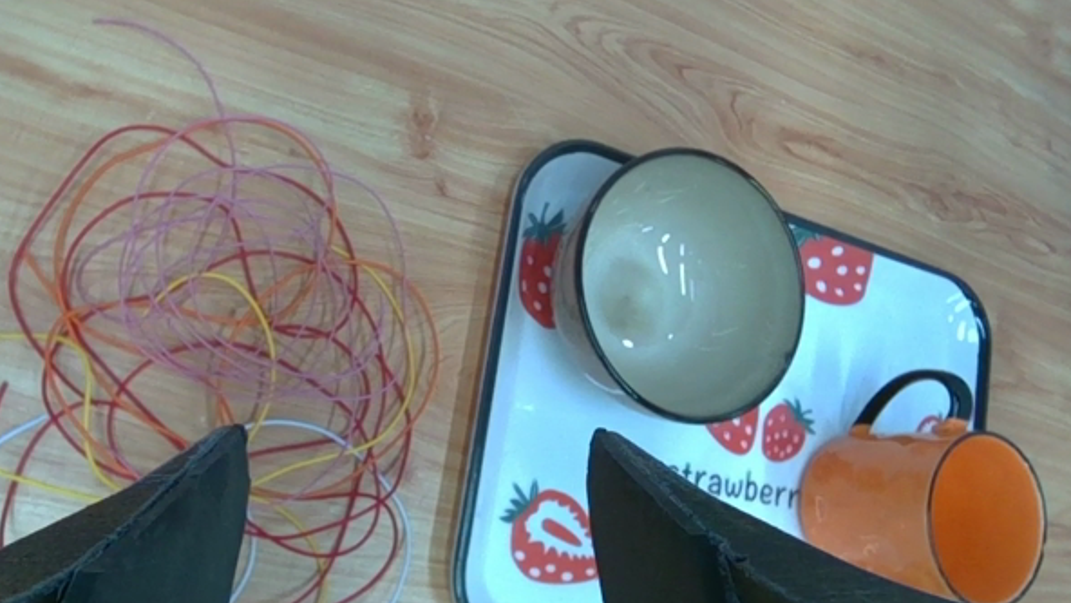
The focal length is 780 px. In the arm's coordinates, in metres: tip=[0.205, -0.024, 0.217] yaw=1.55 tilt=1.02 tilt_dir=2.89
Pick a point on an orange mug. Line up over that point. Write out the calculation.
Orange mug: at (921, 502)
Spot straight below the gripper: (250, 436)
Error right in the picture ≈ 0.313 m
Error up in the picture ≈ -0.029 m
Picture right, in the arm's axes = (cos(yaw), sin(yaw)) = (cos(1.55), sin(1.55)) = (0.021, 1.000)
Picture up, in the arm's axes = (-sin(yaw), cos(yaw)) = (-1.000, 0.021)
Move = error right * picture right + error up * picture up = 0.313 * (0.021, 1.000) + (-0.029) * (-1.000, 0.021) = (0.036, 0.312) m
Goal = tip + move = (0.205, -0.024) + (0.036, 0.312) = (0.241, 0.288) m
Distance to move = sqrt(0.036^2 + 0.312^2) = 0.314 m
Already lined up (within 0.02 m)? 0.314 >= 0.02, so no
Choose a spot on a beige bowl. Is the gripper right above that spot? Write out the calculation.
Beige bowl: at (681, 303)
Spot straight below the gripper: (250, 436)
Error right in the picture ≈ 0.223 m
Error up in the picture ≈ 0.074 m
Picture right, in the arm's axes = (cos(yaw), sin(yaw)) = (cos(1.55), sin(1.55)) = (0.021, 1.000)
Picture up, in the arm's axes = (-sin(yaw), cos(yaw)) = (-1.000, 0.021)
Move = error right * picture right + error up * picture up = 0.223 * (0.021, 1.000) + 0.074 * (-1.000, 0.021) = (-0.069, 0.225) m
Goal = tip + move = (0.205, -0.024) + (-0.069, 0.225) = (0.136, 0.201) m
Distance to move = sqrt((-0.069)^2 + 0.225^2) = 0.235 m
Lined up (within 0.02 m)? 0.235 >= 0.02, so no
